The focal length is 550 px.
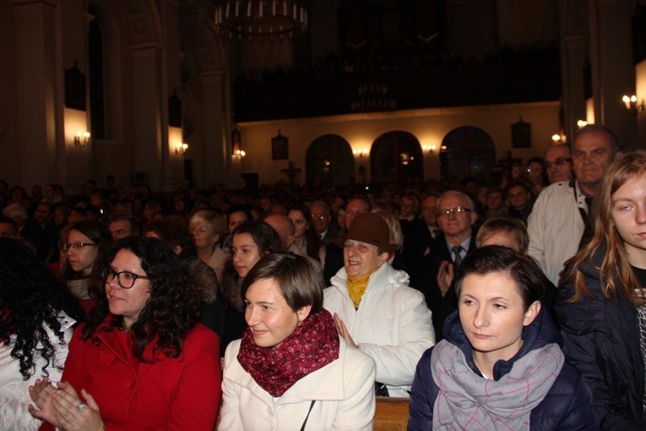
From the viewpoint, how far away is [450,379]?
215 cm

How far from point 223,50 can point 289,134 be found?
4788mm

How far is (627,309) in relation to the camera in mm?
2137

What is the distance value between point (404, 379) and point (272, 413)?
36.3 inches

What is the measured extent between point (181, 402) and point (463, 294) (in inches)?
51.0

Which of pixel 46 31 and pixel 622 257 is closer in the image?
pixel 622 257

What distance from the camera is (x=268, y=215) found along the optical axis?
5.04m

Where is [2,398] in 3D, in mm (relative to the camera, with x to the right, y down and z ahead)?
(-1583, 904, 2725)

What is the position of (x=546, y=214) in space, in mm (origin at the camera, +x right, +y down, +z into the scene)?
(1655, -9, 4074)

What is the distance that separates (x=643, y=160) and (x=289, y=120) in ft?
70.7

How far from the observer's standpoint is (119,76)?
1703cm

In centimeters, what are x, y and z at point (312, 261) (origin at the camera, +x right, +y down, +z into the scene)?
(-6, 27, 326)

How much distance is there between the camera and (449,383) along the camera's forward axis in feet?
7.05

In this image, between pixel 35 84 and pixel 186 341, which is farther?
pixel 35 84

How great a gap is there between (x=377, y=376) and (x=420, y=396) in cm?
74

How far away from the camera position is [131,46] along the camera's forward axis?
17.4 m

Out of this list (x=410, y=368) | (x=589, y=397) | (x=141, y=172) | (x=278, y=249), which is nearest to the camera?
(x=589, y=397)

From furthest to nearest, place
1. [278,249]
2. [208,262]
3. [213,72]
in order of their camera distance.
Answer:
[213,72], [208,262], [278,249]

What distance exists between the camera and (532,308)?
2.15 m

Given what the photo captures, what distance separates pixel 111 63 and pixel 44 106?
4.72 meters

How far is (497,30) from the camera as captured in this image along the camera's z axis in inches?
911

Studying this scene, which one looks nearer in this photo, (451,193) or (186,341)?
(186,341)

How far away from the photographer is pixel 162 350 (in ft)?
8.05
